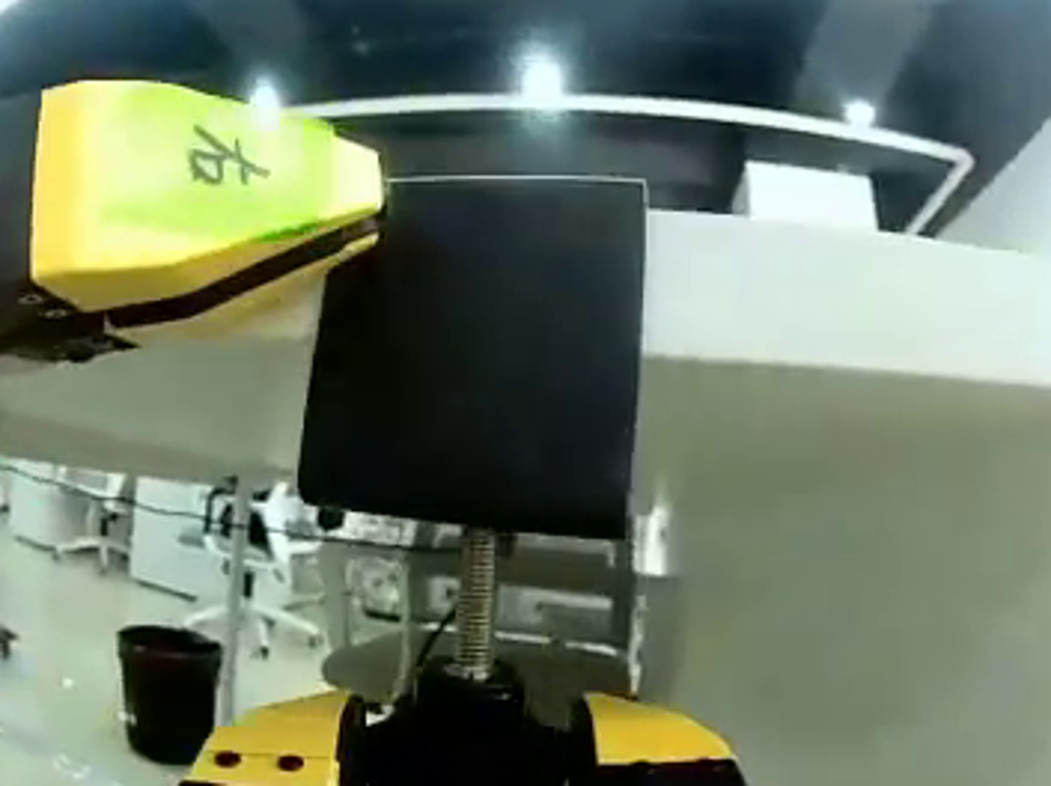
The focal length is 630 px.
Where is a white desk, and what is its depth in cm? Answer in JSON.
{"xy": [894, 320], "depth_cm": 8.0}
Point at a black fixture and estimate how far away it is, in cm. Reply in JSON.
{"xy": [477, 349], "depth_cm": 8.7}
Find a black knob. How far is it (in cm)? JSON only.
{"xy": [462, 775], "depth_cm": 9.0}
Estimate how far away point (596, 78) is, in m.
2.930
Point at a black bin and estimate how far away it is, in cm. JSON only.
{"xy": [171, 692], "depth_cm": 112.2}
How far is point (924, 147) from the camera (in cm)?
261.5
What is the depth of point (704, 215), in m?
0.089
